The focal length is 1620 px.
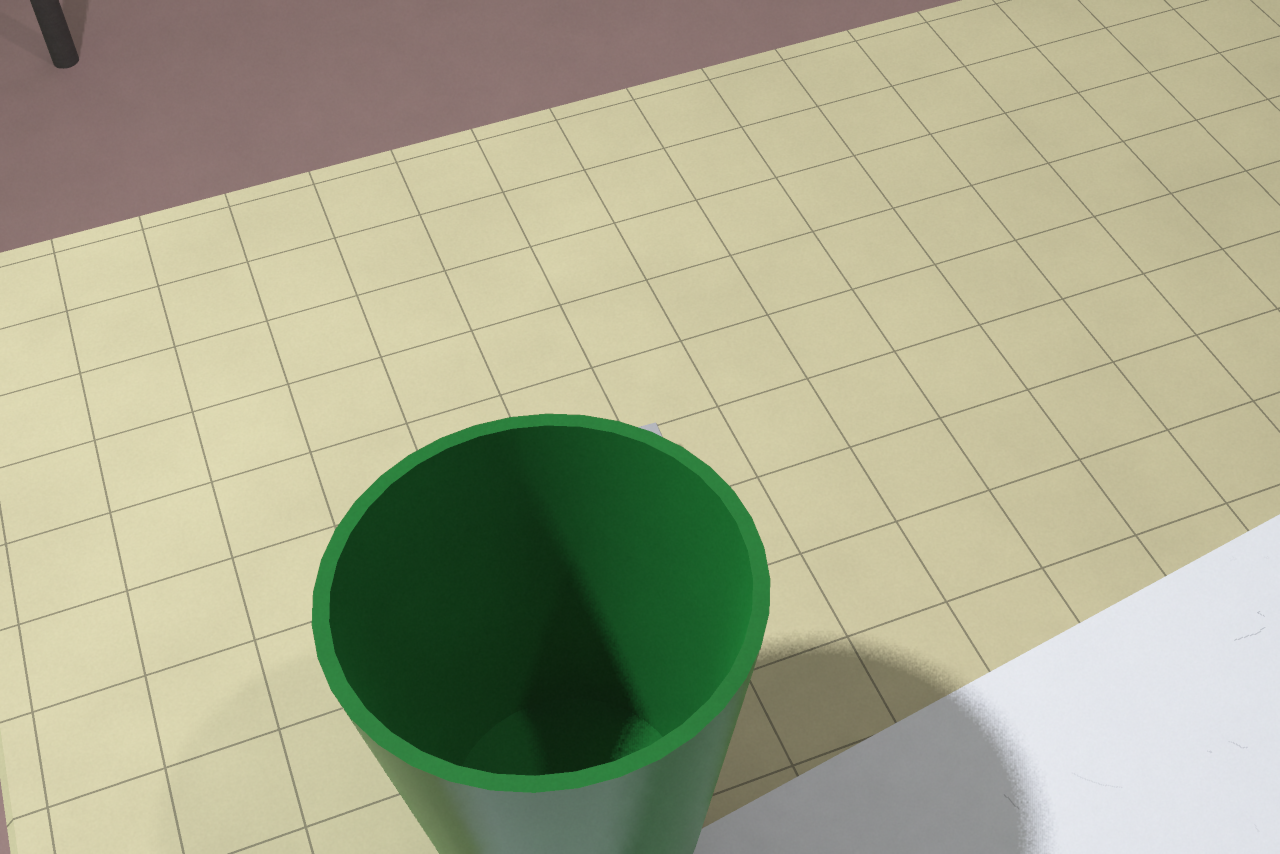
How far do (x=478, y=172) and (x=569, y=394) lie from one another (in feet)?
0.309

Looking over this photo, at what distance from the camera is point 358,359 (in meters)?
0.432

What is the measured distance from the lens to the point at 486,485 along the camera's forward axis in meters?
0.311

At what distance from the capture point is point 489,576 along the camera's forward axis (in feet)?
1.068

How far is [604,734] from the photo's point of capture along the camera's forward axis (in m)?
0.349

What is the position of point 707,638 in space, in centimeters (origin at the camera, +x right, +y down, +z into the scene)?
(1.3, 4.1, 31.3)

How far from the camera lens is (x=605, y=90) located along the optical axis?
1.707 meters

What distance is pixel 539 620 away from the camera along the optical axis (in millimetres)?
338

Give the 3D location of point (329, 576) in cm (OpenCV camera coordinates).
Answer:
(-5.4, 2.6, 28.3)

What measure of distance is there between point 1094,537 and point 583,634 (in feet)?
0.426

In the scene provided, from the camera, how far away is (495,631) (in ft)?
1.102

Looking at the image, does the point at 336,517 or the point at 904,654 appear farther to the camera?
the point at 336,517

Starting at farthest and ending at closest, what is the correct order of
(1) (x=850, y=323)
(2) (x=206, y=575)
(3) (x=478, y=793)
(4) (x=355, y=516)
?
1. (1) (x=850, y=323)
2. (2) (x=206, y=575)
3. (4) (x=355, y=516)
4. (3) (x=478, y=793)

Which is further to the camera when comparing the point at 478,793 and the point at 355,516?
the point at 355,516

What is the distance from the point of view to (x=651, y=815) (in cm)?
27.8

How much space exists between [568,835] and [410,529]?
6.7 centimetres

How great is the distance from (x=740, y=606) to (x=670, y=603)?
3.5 cm
